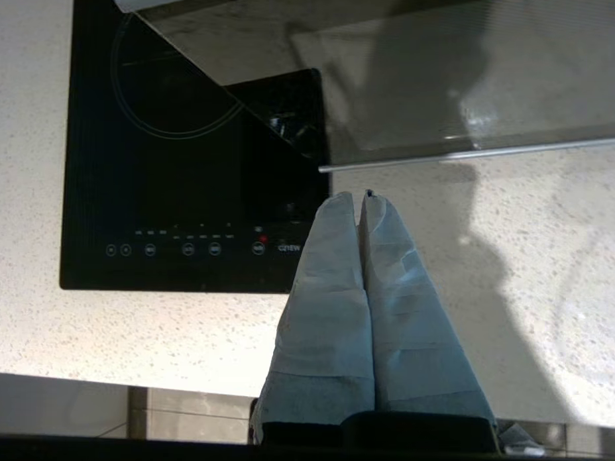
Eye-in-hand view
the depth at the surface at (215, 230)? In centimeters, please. 41.7
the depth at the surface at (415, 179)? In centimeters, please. 36.5
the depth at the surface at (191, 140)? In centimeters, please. 43.2
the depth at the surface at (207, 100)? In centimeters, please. 43.0
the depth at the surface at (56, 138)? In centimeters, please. 49.5
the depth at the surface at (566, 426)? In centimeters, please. 32.0
